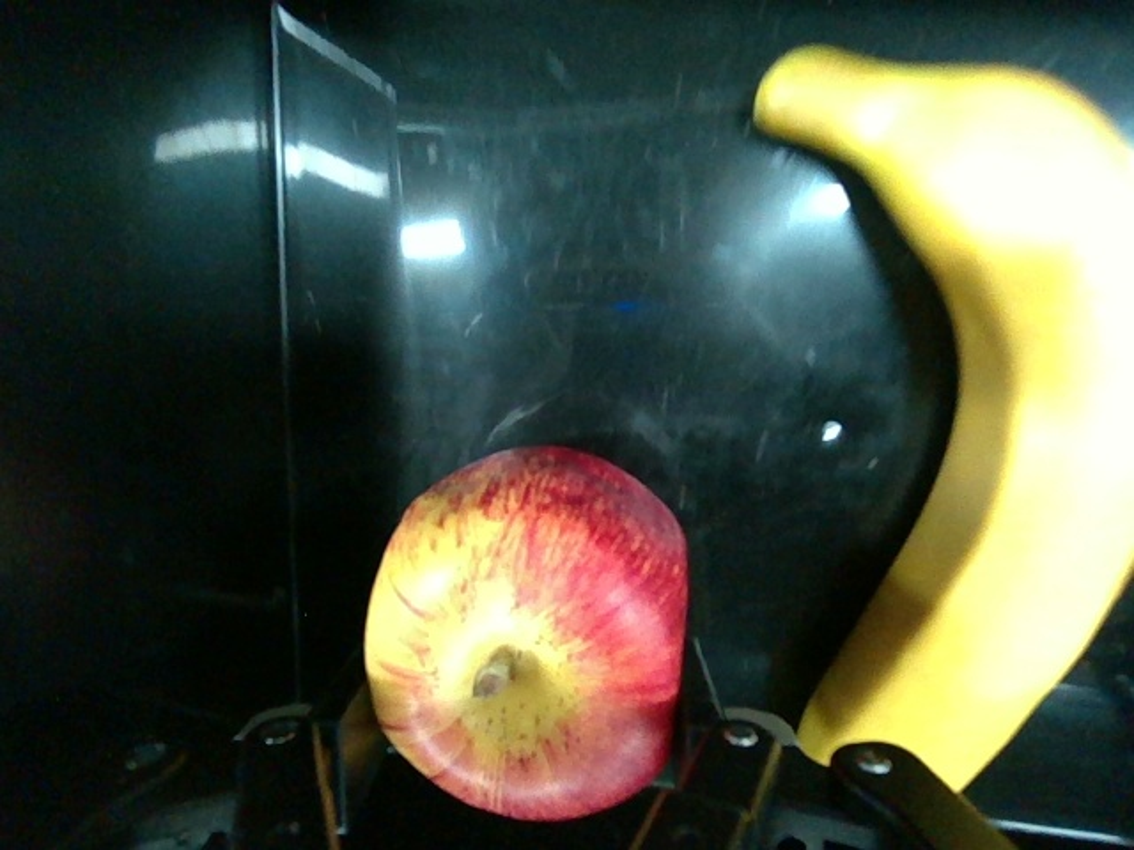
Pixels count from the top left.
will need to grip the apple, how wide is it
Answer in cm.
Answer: approx. 5.9 cm
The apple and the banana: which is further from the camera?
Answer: the banana
